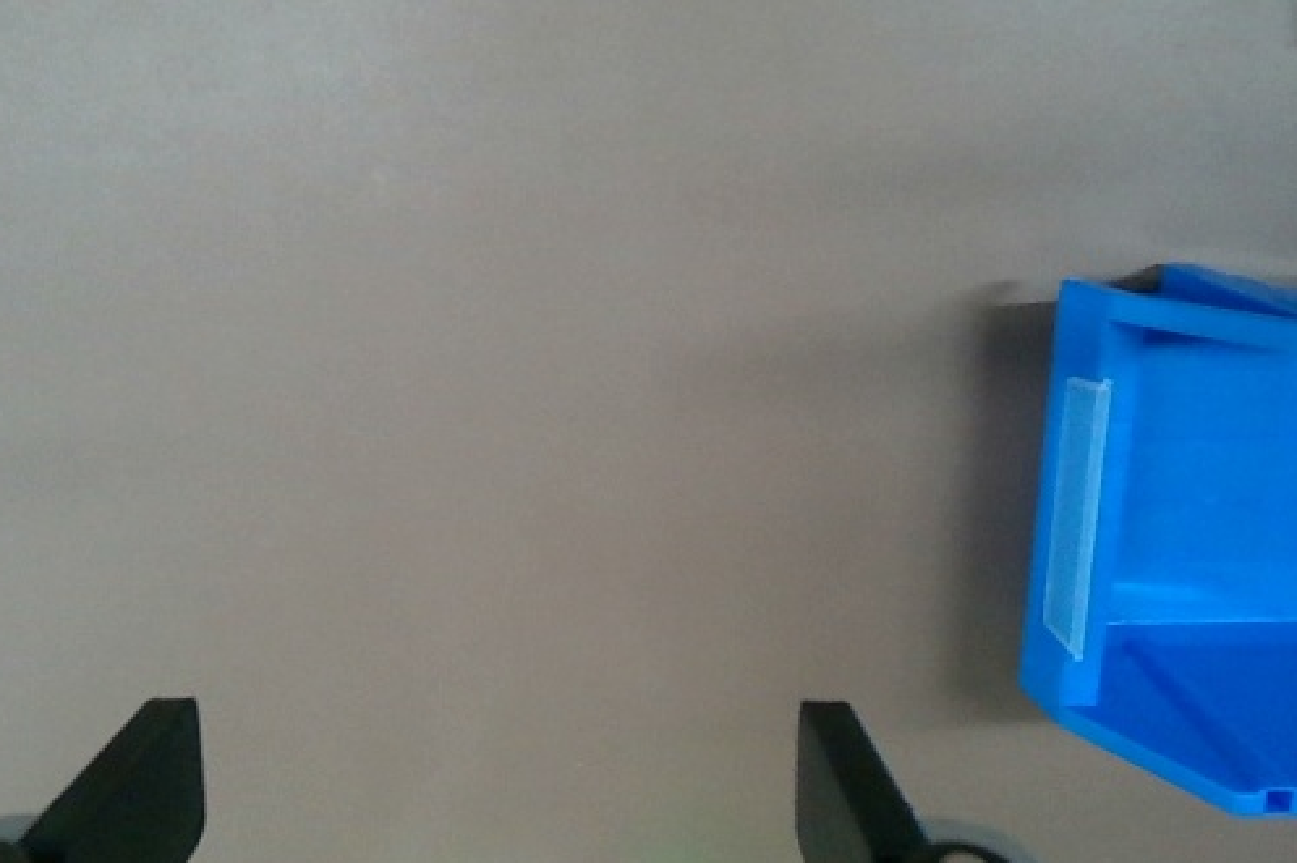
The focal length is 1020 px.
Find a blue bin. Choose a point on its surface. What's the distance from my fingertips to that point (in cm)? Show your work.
Where the fingertips would meet: pixel (500, 768), depth ~ 16.4 cm
Blue bin: pixel (1212, 594), depth ~ 59.9 cm
Forward = object depth - fingertip depth = 59.9 - 16.4 = 43.5 cm
Right of the fingertips ~ 39.7 cm
Down from the fingertips ~ 6.3 cm
Straight-line distance = sqrt(forward**2 + right**2 + down**2) = sqrt(43.5**2 + 39.7**2 + 6.3**2) = 59.2 cm
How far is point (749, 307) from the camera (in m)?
0.567
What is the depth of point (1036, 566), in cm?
56.8
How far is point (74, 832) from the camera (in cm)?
11.5
